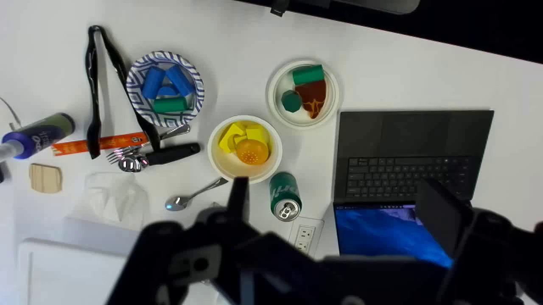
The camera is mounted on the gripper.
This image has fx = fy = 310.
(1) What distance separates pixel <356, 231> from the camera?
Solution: about 728mm
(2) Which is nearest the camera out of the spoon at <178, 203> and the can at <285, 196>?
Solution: the can
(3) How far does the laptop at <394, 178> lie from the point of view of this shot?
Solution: about 736mm
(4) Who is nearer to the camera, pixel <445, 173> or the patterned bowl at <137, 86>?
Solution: the patterned bowl at <137, 86>
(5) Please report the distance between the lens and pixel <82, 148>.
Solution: about 667mm
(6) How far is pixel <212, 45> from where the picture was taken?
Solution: about 620mm
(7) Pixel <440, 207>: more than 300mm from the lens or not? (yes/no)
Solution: no
